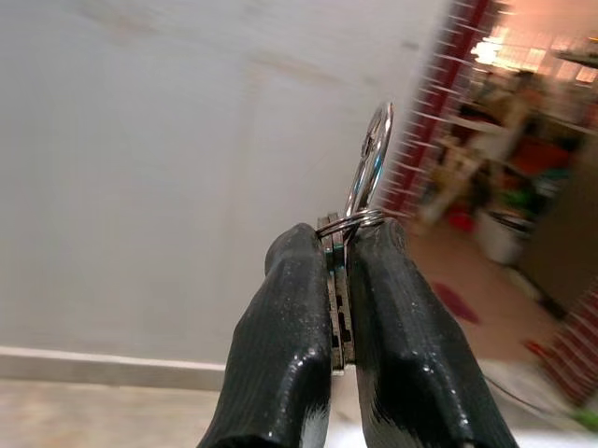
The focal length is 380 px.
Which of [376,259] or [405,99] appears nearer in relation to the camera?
[376,259]

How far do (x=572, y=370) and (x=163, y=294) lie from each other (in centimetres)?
130.6

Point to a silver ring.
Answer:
(370,163)

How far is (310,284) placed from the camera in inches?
2.69

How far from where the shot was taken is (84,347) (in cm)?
82.9

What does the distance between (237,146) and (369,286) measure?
25.71 inches

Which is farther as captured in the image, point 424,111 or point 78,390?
point 78,390

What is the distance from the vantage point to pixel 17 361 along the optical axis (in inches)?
32.36

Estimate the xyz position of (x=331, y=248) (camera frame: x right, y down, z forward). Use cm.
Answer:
(0.8, 0.7, 8.9)

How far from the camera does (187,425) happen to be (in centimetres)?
85.7

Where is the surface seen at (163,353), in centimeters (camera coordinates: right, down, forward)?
(-30.5, 30.3, 85.6)

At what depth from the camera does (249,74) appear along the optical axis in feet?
2.061

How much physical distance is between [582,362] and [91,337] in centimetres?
142.8

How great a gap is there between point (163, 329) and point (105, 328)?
0.122 meters

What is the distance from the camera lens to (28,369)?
0.828 m

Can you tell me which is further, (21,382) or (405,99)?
(21,382)

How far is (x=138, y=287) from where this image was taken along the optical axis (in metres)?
0.791

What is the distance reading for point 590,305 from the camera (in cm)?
118.0
